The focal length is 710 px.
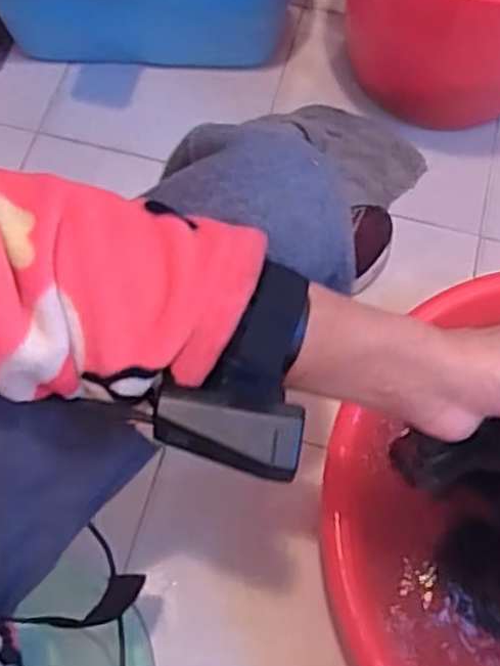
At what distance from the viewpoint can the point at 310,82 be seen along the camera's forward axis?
1.010m

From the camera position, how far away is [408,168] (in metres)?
0.938

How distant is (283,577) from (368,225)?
1.331 ft

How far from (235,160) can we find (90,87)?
0.753 meters

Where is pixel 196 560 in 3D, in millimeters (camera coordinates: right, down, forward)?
(-57, 237, 811)

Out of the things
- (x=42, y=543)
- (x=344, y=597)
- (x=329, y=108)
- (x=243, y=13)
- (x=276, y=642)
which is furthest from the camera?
(x=329, y=108)

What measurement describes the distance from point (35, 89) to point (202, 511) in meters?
0.679

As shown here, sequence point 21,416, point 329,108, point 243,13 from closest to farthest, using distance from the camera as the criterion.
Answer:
point 21,416 → point 243,13 → point 329,108

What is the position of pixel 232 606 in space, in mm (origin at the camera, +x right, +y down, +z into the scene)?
(-18, 279, 800)

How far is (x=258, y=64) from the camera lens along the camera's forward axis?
101.4 cm

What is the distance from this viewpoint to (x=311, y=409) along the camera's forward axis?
0.818 metres

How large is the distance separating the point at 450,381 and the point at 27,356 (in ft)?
0.646

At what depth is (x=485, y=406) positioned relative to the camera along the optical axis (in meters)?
0.358

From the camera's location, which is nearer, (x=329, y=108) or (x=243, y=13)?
(x=243, y=13)

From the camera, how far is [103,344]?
0.326 meters

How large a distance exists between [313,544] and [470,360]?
20.03 inches

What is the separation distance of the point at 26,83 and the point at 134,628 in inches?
30.47

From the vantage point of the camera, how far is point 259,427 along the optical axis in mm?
338

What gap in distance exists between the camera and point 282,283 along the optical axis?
0.353m

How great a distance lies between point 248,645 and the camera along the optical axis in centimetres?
78.9

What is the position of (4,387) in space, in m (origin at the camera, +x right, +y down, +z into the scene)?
(-0.111, 0.023, 0.330)

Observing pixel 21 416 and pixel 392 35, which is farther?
pixel 392 35
